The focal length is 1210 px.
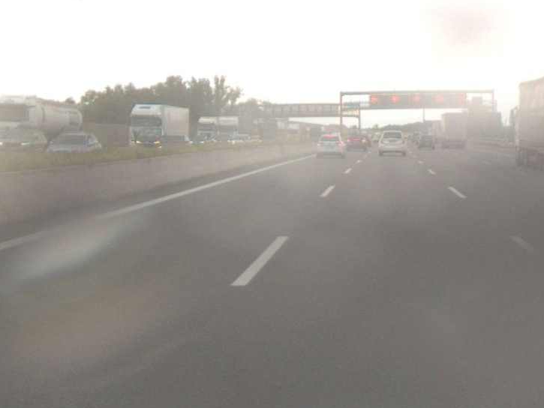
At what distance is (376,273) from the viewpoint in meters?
13.3

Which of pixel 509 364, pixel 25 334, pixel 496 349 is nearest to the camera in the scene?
pixel 509 364

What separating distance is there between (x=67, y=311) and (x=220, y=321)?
4.88 ft

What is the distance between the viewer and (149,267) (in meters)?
14.2

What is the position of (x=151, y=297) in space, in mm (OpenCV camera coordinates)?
(-1112, 827, 11593)

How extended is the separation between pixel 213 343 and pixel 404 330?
4.91 feet

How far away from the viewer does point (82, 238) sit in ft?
59.2

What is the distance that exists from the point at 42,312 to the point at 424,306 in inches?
129

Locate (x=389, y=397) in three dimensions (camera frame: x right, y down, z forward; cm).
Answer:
(69, 109, 717)

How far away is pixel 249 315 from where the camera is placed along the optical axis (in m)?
10.3

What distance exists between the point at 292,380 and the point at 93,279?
19.0 ft

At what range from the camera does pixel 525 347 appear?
8637 mm

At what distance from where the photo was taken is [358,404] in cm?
692

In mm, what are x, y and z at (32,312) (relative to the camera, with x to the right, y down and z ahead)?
(-2040, 880, 10794)

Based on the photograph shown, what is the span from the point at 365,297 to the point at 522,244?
590 cm

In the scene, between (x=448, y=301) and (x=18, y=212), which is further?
(x=18, y=212)

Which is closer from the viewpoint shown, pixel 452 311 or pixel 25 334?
pixel 25 334

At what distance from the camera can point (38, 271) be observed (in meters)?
13.8

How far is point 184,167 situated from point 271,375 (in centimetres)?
3208

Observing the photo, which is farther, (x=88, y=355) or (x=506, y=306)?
(x=506, y=306)

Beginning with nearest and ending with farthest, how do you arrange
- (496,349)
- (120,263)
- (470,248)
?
(496,349), (120,263), (470,248)

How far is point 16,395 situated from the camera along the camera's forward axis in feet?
24.3

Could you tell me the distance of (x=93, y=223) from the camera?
21.2 metres
